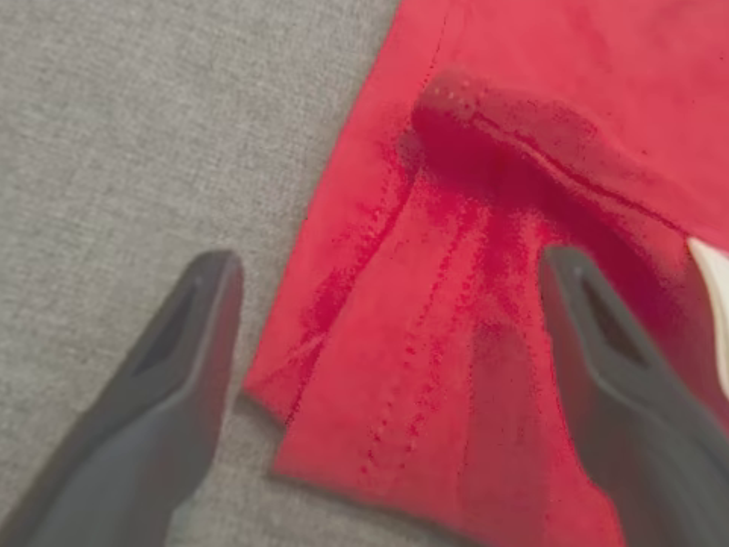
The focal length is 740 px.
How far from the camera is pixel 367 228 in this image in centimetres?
13.9

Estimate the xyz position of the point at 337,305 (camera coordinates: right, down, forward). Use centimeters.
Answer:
(-0.5, 0.5, 13.0)

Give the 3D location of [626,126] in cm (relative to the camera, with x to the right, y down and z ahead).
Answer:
(6.4, -3.6, 17.7)

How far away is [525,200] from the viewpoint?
0.440ft

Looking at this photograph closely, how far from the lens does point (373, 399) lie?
12.1 cm

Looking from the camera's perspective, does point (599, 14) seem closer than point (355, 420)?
No

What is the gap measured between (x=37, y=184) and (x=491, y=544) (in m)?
0.094

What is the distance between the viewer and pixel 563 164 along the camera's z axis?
0.122 m

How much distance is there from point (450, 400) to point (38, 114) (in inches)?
3.44

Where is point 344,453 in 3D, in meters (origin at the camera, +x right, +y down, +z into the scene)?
(-0.003, 0.028, 0.117)

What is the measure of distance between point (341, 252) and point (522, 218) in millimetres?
34

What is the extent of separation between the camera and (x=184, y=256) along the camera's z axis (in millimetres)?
128

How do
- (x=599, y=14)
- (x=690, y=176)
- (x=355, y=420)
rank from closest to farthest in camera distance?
(x=355, y=420)
(x=690, y=176)
(x=599, y=14)

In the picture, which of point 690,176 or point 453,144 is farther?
point 690,176

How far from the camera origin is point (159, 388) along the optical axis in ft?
0.264

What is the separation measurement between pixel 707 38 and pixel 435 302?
0.458 feet

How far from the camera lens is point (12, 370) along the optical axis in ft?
0.365

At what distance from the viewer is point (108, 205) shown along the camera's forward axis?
12.8cm

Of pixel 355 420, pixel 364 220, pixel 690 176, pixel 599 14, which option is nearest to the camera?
pixel 355 420

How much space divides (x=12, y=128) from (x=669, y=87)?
0.157 m

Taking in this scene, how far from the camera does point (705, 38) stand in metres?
0.210

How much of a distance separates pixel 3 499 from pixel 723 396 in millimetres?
99
